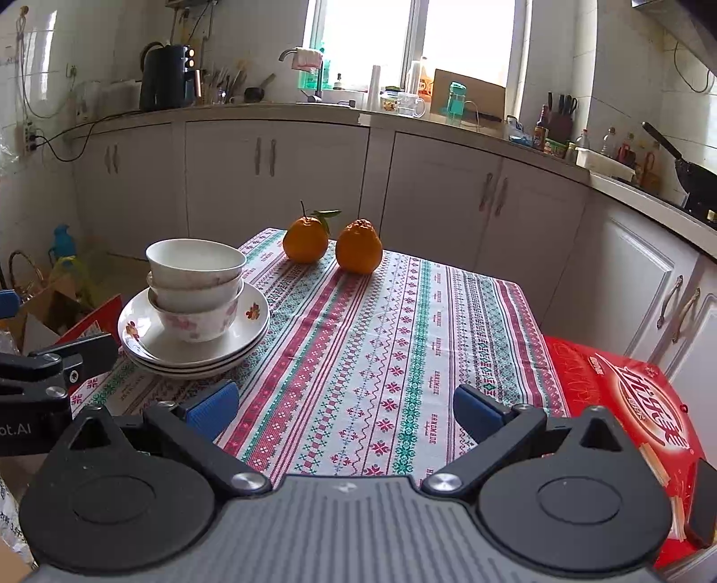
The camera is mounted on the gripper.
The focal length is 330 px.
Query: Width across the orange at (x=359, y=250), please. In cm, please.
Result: I'd say 7.7 cm.
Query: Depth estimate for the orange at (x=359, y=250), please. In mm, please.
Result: Depth: 541 mm.
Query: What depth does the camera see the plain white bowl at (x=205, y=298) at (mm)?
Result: It's about 301 mm away.
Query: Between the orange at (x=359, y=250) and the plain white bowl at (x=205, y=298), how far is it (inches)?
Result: Close to 11.8 in.
